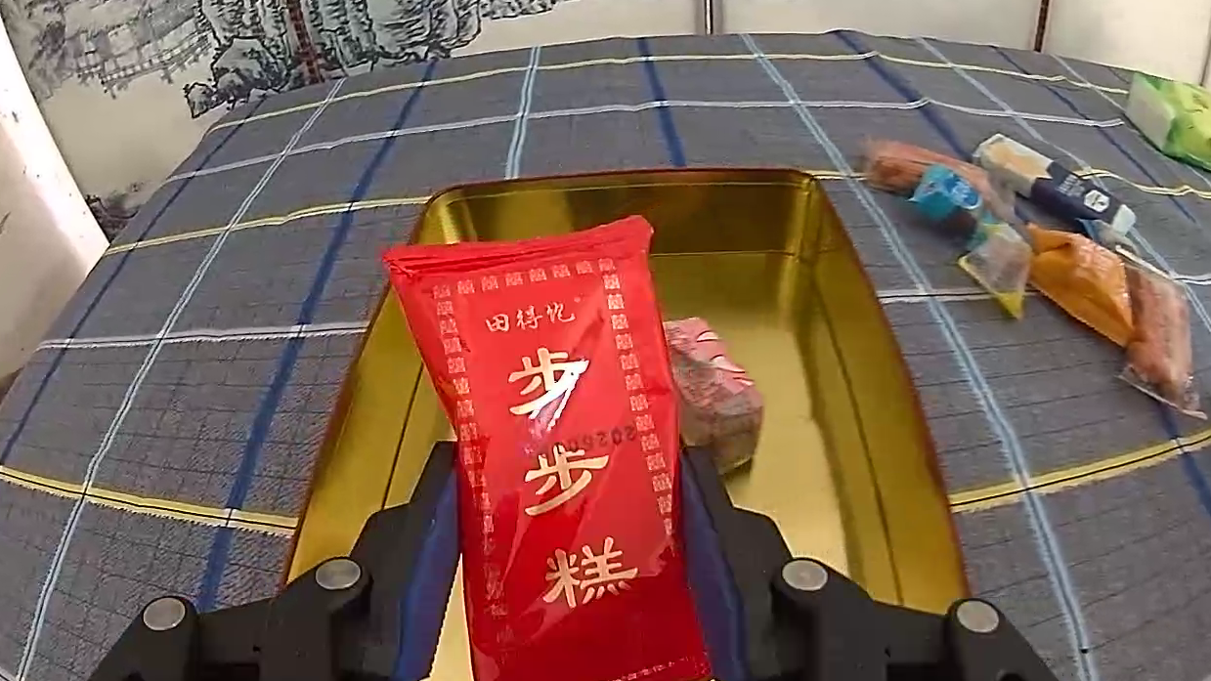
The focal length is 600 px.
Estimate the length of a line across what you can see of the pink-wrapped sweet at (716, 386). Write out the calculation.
Real size ≈ 5.5 cm
Edges: (706, 321), (731, 472)
Size in pixels = √((731 − 706)² + (472 − 321)²) = 153 px
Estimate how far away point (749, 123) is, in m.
0.40
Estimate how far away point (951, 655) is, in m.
0.06
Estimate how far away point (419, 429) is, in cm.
23.3
